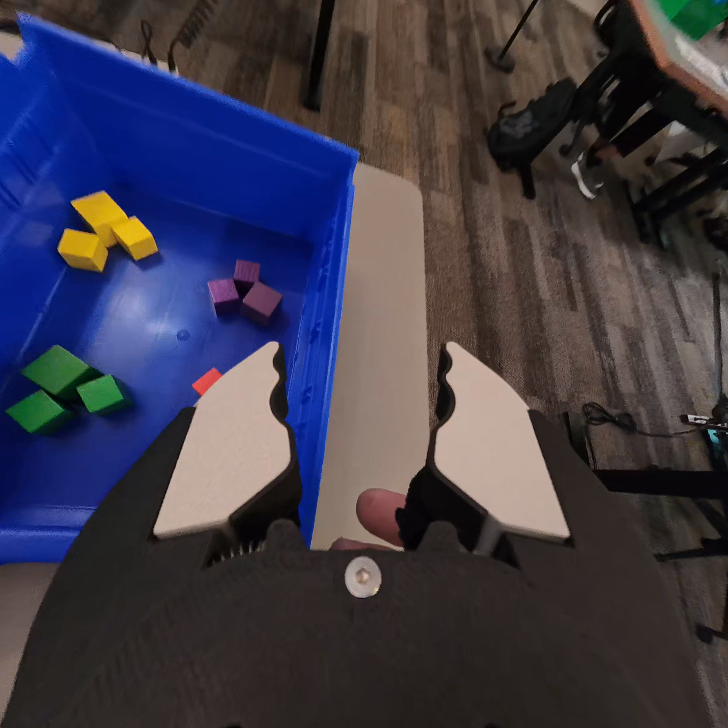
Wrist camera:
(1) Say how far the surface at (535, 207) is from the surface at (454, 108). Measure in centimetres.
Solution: ~76.2 cm
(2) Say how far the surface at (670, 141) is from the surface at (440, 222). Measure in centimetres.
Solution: ~209.0 cm
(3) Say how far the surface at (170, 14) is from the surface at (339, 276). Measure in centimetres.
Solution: ~195.8 cm
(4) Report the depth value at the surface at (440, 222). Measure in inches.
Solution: 57.8 in, roughly.
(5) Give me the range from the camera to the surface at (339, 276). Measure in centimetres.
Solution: Roughly 19.7 cm from the viewpoint.
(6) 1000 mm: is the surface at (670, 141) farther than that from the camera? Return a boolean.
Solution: True
